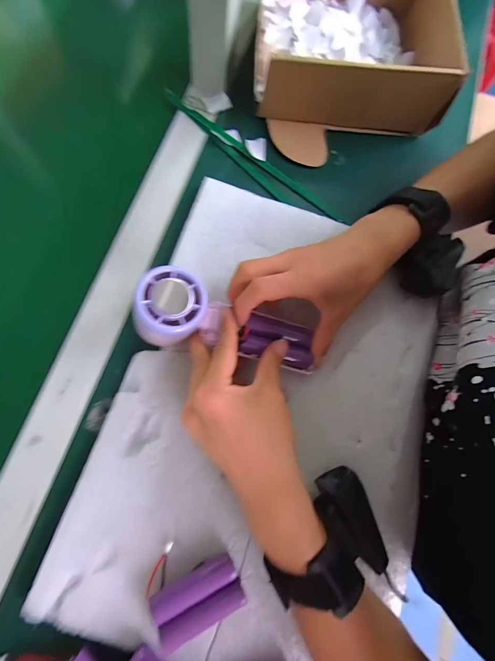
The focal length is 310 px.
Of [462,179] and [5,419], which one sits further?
[5,419]

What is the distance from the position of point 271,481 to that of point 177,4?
0.603 meters

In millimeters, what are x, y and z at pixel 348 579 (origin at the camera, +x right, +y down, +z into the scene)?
(63, 159, 208)

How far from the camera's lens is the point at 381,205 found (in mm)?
300

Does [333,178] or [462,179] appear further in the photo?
[333,178]

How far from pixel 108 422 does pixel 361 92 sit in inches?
16.23

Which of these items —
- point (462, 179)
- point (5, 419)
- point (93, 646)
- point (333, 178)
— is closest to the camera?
point (93, 646)

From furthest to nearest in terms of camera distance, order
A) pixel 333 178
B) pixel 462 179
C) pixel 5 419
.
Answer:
1. pixel 5 419
2. pixel 333 178
3. pixel 462 179

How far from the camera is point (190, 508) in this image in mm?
256

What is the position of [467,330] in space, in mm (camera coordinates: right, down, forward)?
(166, -1, 249)

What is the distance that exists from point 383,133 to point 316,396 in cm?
32.6

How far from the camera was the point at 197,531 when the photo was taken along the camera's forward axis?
25.4 cm

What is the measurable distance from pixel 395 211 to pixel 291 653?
1.208 ft

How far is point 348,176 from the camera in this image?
1.200 feet

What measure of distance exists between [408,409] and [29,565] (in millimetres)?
335

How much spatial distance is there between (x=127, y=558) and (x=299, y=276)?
0.849 ft

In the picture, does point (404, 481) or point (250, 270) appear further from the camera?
point (404, 481)

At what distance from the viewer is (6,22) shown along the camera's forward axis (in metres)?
0.482

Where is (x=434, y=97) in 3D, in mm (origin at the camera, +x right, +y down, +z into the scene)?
(195, -247, 338)

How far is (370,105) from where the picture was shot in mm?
346

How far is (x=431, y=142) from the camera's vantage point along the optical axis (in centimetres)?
38.2

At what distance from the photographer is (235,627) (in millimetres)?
244

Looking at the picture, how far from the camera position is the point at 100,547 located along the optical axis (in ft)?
0.789
